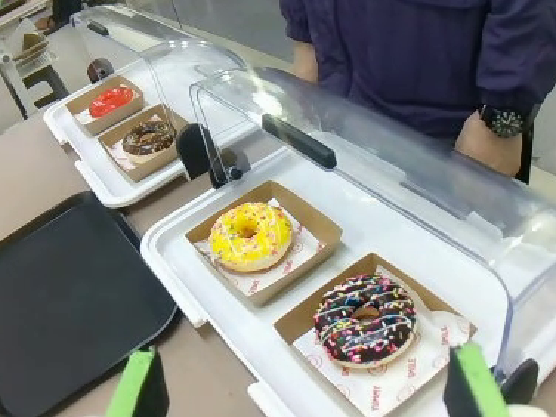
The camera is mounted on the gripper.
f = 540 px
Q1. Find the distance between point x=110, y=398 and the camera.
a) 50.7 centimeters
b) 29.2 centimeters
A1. a

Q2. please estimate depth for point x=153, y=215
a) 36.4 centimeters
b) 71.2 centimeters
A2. b

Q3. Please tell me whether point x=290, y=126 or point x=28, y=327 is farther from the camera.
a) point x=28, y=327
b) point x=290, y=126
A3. a

